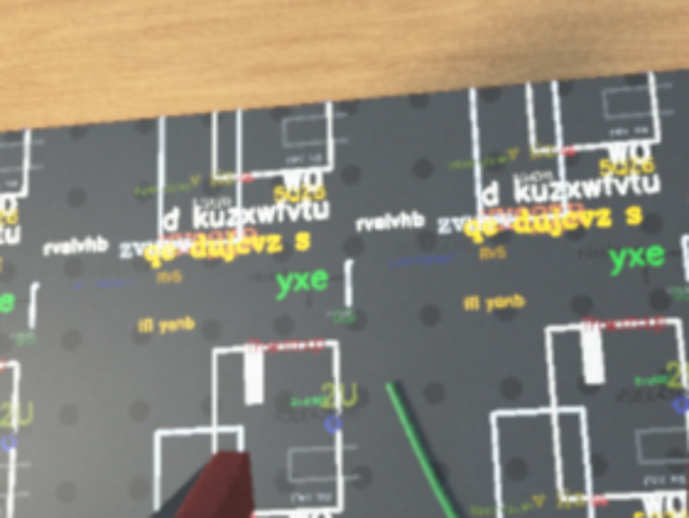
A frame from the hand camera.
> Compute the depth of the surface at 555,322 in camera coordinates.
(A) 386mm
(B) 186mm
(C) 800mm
A
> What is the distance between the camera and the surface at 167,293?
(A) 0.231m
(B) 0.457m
B
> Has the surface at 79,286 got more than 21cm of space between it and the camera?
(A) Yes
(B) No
A
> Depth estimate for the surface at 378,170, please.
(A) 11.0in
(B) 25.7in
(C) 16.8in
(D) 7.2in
C
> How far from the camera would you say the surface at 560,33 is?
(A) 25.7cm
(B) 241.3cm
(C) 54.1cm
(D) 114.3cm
D
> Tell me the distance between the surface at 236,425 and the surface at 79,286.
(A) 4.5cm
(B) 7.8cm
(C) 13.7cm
C
